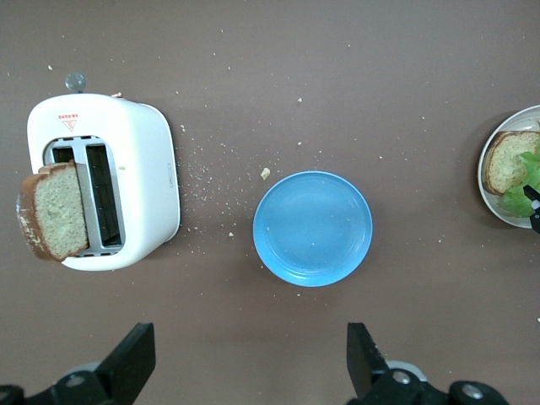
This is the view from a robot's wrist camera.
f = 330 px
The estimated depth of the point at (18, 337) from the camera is 613 mm.
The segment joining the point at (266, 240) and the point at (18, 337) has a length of 510 mm.
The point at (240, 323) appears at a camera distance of 600 mm.
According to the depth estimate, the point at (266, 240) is 560 mm from the camera.
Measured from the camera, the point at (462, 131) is 533 mm away.
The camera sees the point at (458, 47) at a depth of 511 mm.
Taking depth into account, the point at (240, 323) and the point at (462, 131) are 507 mm apart.
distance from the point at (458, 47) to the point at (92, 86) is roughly 591 mm
